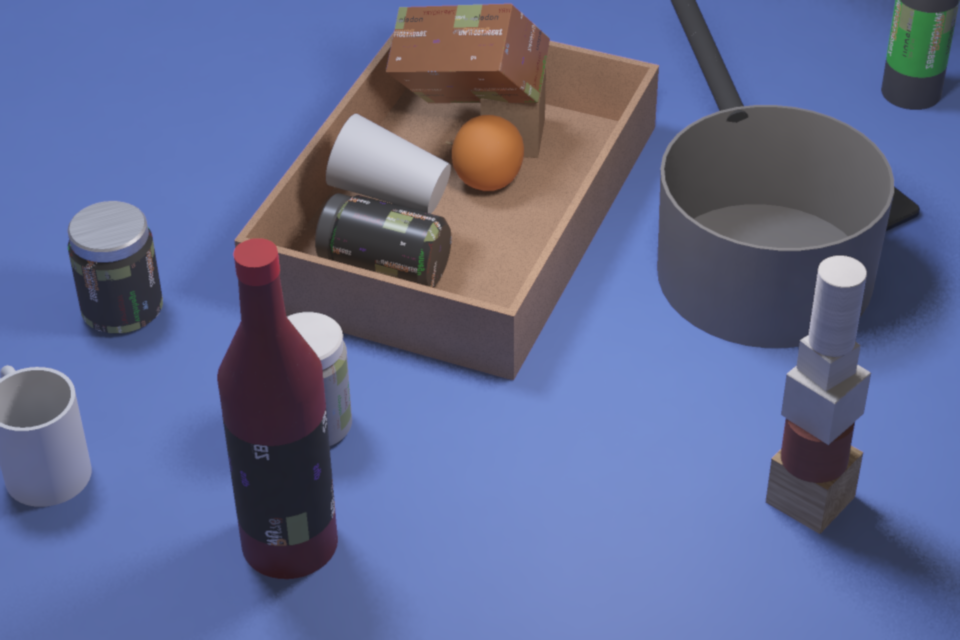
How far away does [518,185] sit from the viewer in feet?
6.001

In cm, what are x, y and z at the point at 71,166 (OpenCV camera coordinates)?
(-39.5, -14.8, 186.2)

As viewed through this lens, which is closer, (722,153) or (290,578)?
(290,578)

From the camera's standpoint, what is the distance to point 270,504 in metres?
1.426

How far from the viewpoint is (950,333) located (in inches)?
66.11

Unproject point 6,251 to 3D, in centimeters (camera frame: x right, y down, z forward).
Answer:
(-43.6, -6.3, 177.1)

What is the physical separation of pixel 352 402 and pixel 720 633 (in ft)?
1.241

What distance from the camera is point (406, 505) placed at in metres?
1.539

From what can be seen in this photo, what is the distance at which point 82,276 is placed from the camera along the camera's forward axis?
1.645 m

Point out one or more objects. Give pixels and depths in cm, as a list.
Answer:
- mug (45, 449): 150.0 cm
- block (823, 404): 142.9 cm

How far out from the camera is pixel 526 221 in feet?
5.874

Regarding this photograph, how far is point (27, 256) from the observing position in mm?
1765

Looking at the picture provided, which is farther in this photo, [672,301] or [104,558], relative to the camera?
[672,301]

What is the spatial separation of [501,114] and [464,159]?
7.4 cm

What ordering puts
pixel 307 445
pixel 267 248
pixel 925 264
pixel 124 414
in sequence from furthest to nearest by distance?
pixel 925 264 > pixel 124 414 > pixel 307 445 > pixel 267 248

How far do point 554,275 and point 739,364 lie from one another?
6.99 inches

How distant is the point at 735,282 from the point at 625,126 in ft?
0.758

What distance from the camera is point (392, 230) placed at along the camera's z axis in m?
1.683
